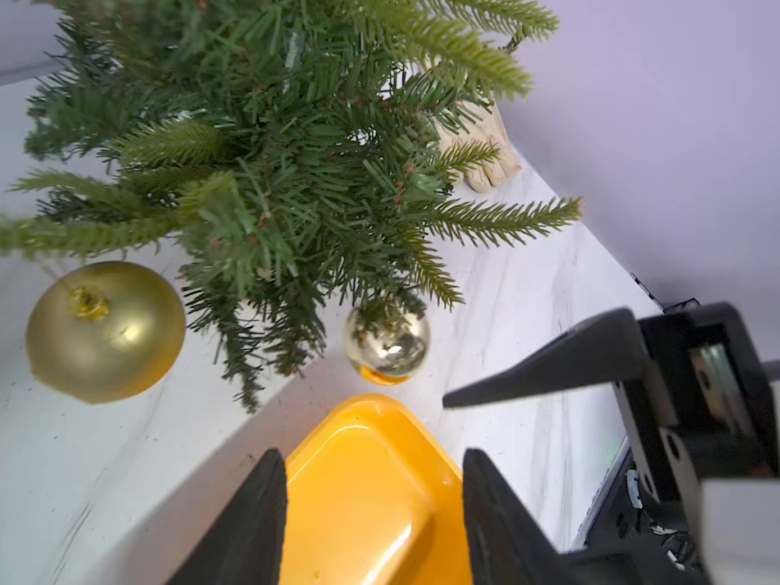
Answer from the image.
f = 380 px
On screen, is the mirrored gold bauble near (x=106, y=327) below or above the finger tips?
Above

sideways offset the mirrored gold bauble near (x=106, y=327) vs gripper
10.7 cm left

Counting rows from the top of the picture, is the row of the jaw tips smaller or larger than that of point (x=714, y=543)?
Smaller

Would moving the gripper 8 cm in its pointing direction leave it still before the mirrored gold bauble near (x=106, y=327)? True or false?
False

